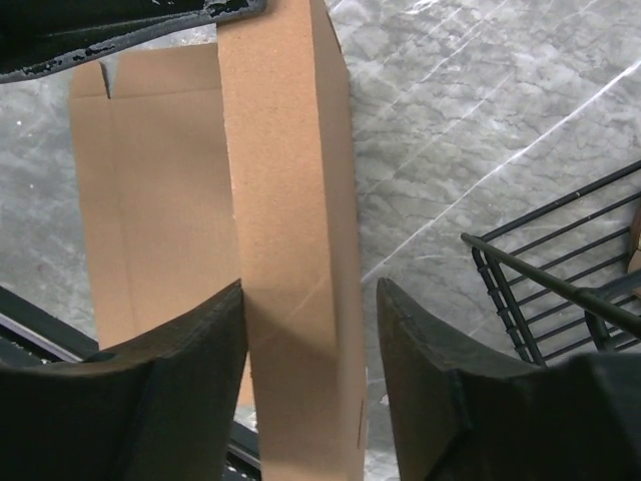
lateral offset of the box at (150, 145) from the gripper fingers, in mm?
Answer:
116 left
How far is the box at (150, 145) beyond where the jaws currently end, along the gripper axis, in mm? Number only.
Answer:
136
